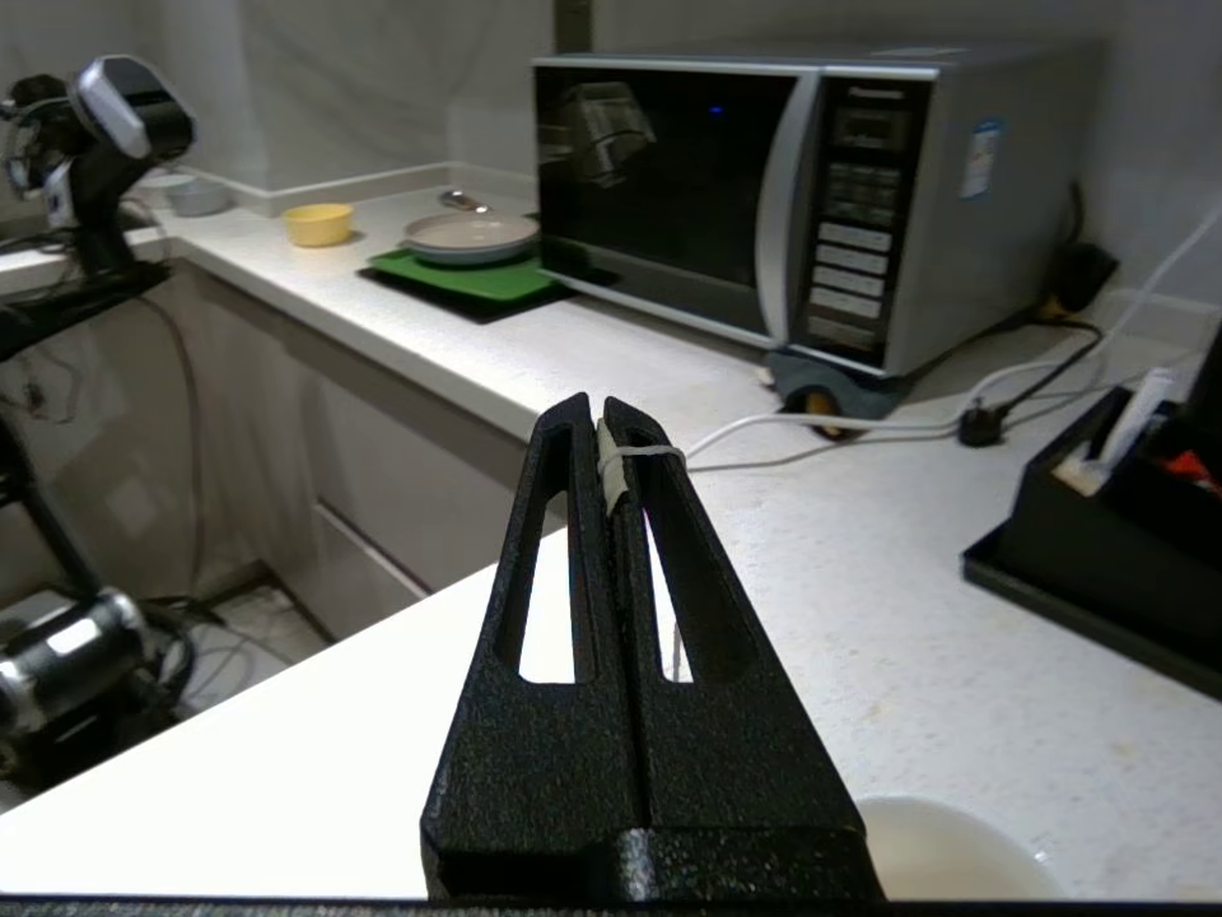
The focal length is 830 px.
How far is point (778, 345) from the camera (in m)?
0.801
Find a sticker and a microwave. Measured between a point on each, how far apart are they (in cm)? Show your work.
Sticker: at (978, 159), depth ≈ 69.3 cm
Microwave: at (805, 210), depth ≈ 73.0 cm
Gap in the image plane ≈ 13.9 cm
Depth gap = 73.0 - 69.3 = 3.7 cm
Distance = sqrt(gap in the image plane^2 + depth gap^2) = sqrt(13.9^2 + 3.7^2) = 14.4 cm
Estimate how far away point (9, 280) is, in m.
1.179
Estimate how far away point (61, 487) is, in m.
1.481
